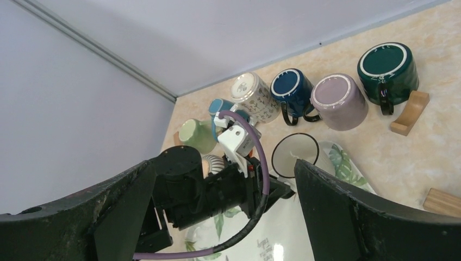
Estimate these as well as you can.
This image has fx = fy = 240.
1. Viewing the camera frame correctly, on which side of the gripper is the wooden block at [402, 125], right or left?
right
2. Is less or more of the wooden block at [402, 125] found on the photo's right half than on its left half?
more
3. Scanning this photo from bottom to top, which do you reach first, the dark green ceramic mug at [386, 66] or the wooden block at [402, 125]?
the wooden block
